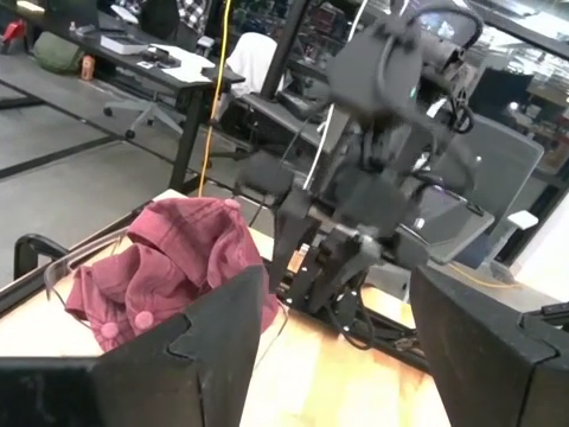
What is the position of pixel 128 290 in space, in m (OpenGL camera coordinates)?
(-0.163, -0.080, -0.408)

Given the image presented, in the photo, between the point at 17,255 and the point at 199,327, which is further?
the point at 17,255

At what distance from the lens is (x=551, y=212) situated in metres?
3.238

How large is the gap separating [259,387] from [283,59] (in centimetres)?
109.9

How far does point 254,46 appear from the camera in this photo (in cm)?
307.3

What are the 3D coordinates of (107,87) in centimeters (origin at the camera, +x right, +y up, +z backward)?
(-193.5, 138.0, -427.7)

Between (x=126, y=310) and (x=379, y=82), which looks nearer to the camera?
(x=379, y=82)

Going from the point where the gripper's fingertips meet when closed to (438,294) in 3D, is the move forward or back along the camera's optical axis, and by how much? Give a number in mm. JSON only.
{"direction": "back", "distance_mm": 22}

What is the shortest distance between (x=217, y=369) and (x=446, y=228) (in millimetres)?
1182

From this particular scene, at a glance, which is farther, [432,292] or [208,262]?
[208,262]

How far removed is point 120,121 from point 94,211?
5.279ft

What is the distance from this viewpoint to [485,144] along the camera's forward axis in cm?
236.7

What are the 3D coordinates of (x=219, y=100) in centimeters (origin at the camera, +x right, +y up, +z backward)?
(-43.7, 76.9, -263.9)

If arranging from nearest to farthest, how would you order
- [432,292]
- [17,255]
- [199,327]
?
[199,327], [432,292], [17,255]

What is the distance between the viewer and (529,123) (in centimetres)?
330.8

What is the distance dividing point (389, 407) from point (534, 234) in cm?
348.6

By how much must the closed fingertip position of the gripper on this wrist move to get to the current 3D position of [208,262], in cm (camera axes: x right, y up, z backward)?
(-9.8, -3.3, -31.2)

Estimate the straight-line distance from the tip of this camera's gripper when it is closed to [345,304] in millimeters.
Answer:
602

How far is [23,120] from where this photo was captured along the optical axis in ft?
9.760

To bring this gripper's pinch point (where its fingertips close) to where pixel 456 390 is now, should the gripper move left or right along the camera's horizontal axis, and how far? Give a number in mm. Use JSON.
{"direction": "right", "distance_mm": 22}

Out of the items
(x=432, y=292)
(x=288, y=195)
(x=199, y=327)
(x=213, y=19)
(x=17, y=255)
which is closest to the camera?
(x=199, y=327)

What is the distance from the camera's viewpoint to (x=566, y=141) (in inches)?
125.29

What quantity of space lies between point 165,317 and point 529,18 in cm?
403.8

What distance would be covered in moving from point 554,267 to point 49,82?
5.004 meters

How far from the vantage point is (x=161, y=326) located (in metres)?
0.069

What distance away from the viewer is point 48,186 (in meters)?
2.352

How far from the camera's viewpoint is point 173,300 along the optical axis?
1.360ft
